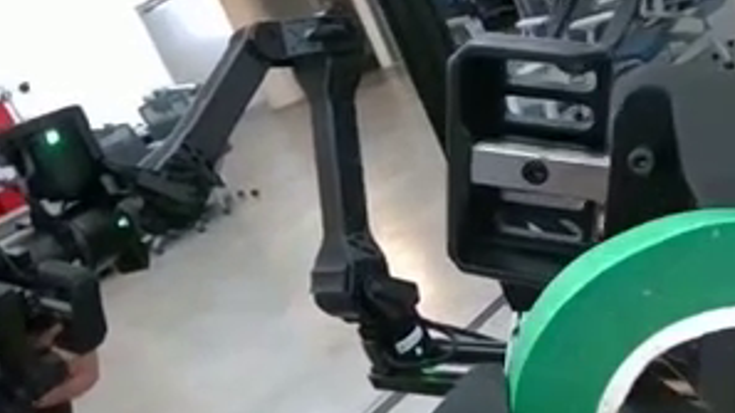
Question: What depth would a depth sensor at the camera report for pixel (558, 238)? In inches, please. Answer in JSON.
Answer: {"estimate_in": 7.5}

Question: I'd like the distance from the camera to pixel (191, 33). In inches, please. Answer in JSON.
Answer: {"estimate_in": 187.5}

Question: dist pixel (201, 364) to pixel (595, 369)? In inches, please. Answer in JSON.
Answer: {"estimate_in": 150.3}

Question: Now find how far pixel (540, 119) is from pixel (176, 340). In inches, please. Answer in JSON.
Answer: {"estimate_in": 163.0}

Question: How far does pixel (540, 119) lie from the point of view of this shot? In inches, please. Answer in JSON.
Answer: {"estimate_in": 7.2}

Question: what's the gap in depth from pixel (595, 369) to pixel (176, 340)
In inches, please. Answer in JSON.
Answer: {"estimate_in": 159.6}

